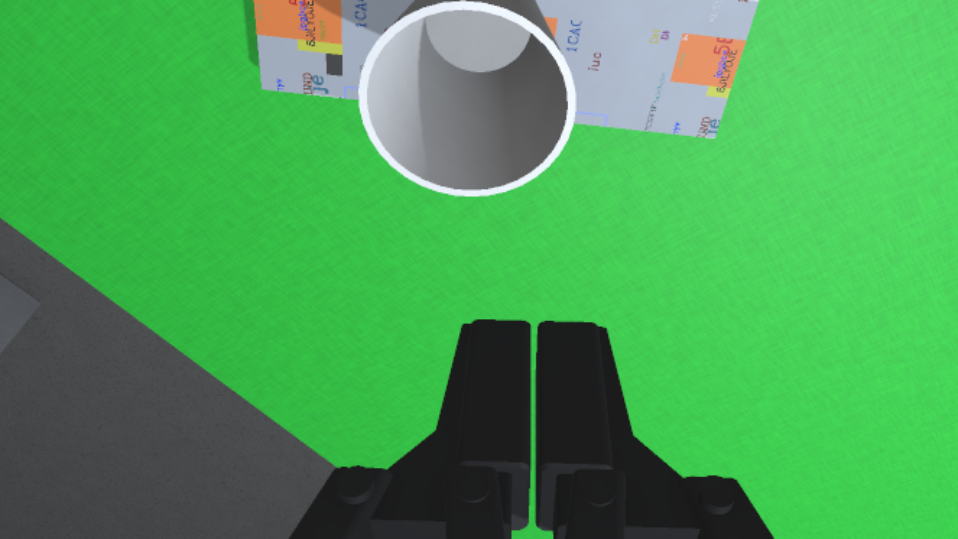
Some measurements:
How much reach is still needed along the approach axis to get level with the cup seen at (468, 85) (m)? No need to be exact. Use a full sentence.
The remaining forward travel before the fingers are even with the cup seen at (468, 85) is 0.21 m.
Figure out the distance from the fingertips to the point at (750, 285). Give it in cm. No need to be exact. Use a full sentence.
The distance separating the point at (750, 285) from the fingertips is 35 cm.
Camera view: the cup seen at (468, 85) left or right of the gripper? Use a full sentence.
The cup seen at (468, 85) lies to the gripper's left.
